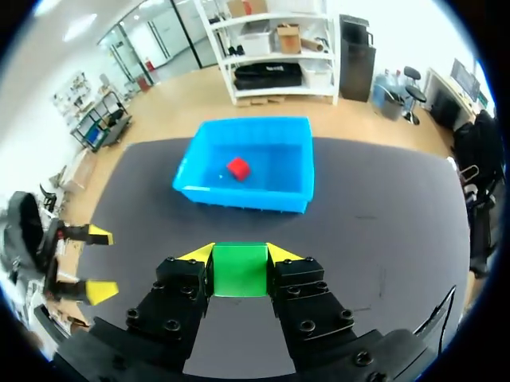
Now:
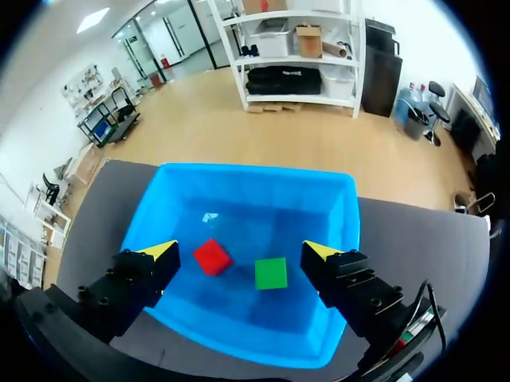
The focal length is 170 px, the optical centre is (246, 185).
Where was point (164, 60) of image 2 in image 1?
[148, 63]
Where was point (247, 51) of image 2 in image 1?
[233, 51]
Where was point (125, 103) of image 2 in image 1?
[116, 107]
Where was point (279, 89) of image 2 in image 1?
[264, 84]
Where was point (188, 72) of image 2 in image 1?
[174, 73]
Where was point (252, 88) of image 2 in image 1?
[239, 85]
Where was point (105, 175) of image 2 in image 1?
[130, 154]
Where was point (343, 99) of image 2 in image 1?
[323, 88]
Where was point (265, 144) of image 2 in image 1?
hidden
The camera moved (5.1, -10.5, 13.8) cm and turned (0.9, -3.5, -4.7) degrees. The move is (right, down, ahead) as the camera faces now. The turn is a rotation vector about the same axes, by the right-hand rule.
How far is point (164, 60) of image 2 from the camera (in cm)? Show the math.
Match in image 1: (148, 63)
Lens distortion: too large to triangulate
Estimated depth ≈ 262.9 cm
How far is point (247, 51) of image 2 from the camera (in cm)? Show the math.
Match in image 1: (233, 51)
Lens distortion: too large to triangulate
Estimated depth ≈ 114.5 cm
